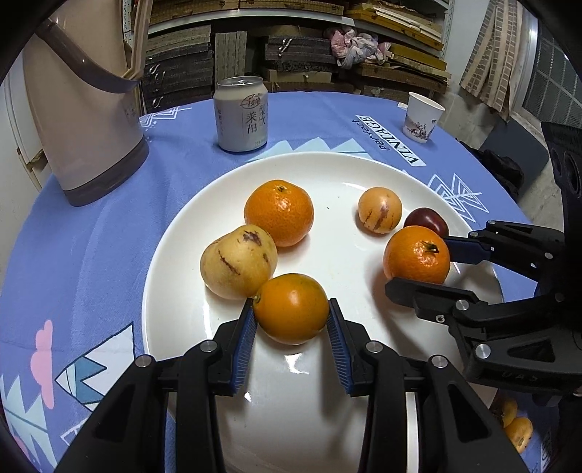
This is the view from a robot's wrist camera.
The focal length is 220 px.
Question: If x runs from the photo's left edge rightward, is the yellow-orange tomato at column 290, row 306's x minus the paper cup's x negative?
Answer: yes

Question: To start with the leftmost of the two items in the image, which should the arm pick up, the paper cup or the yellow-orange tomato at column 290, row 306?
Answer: the yellow-orange tomato

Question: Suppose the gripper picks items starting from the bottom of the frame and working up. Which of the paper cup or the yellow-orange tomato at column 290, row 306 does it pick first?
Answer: the yellow-orange tomato

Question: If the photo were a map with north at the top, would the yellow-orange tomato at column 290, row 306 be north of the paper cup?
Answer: no

